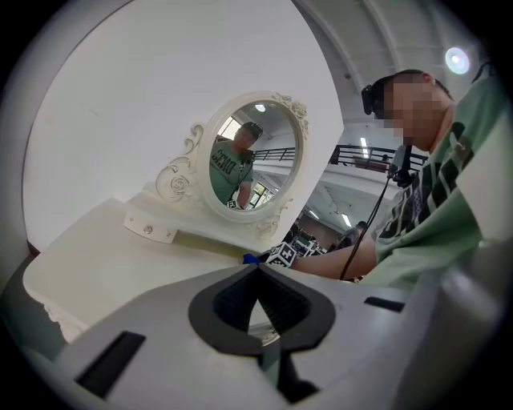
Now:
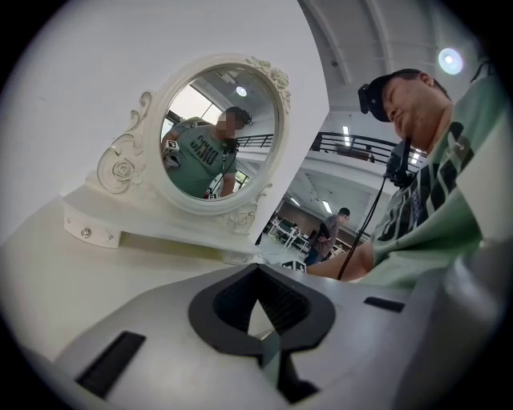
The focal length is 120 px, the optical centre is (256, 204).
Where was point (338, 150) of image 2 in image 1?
[356, 163]
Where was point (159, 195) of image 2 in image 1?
[206, 205]
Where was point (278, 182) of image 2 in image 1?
[298, 197]
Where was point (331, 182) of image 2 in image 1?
[350, 194]
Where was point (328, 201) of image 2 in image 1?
[347, 214]
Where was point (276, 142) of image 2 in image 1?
[297, 163]
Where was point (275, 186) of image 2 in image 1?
[295, 200]
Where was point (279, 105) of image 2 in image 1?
[298, 131]
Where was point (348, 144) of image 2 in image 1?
[366, 156]
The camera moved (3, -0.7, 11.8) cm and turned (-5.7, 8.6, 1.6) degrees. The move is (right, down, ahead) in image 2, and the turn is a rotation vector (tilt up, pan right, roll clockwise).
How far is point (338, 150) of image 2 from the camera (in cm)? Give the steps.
Same point in image 1: (356, 163)
Lens distortion: too large to triangulate
Depth by eye ~ 256.8 cm
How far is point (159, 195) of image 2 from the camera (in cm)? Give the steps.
Same point in image 1: (206, 205)
Lens distortion: too large to triangulate
Depth by eye ~ 33.2 cm
